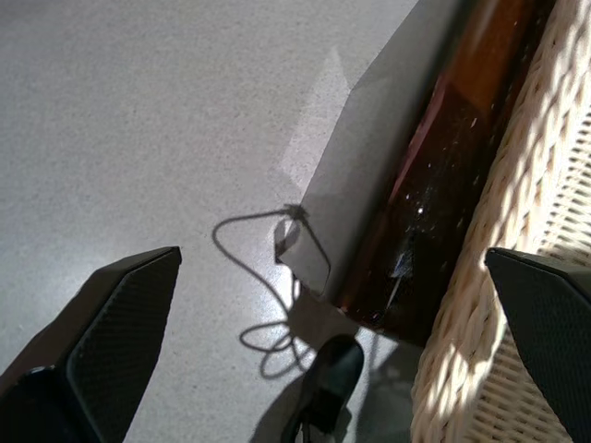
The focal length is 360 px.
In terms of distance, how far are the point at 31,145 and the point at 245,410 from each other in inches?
20.93

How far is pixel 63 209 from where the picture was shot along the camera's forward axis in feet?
1.84

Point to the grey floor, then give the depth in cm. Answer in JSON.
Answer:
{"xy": [167, 111], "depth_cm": 56.1}

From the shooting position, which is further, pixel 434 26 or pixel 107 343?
pixel 434 26

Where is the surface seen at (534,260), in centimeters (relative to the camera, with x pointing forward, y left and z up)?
(8.9, -6.0, -0.9)

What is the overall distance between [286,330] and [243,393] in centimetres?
11.3

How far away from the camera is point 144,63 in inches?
22.37

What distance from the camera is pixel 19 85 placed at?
0.58m

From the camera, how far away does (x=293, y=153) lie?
0.55 m

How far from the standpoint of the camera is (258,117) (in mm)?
553

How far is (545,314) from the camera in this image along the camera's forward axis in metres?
0.08

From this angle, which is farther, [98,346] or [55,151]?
[55,151]

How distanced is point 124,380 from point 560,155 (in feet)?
0.52

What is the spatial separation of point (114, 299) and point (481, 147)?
0.18 metres

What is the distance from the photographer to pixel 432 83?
20.3 cm

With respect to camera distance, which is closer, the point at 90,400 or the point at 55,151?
the point at 90,400

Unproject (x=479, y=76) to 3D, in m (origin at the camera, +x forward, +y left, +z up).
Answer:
(0.186, -0.097, 0.077)

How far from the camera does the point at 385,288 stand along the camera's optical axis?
0.601 ft
